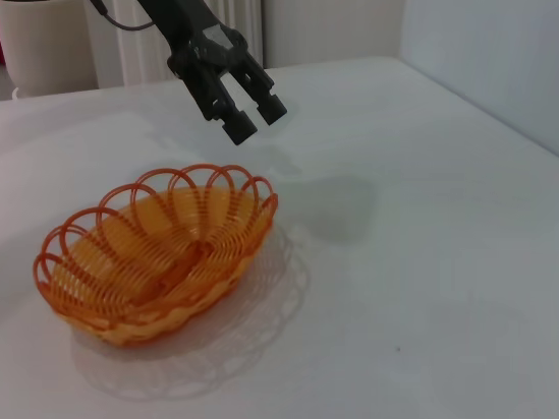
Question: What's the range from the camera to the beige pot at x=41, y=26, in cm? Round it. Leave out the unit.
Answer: 191

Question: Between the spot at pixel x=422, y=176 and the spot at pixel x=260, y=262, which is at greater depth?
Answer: spot at pixel x=422, y=176

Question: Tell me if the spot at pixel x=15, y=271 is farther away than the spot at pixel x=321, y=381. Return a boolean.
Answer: true

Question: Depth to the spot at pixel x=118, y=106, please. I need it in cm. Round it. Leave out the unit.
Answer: 68

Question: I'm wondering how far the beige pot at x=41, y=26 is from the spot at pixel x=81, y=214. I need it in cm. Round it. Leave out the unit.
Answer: 165

